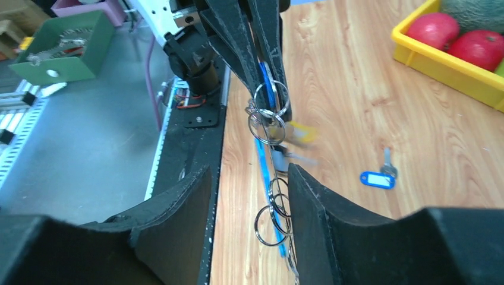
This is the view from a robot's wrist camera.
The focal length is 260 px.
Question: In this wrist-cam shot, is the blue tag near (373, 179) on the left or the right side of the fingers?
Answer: right

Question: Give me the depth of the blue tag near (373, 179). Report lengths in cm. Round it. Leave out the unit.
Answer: 38

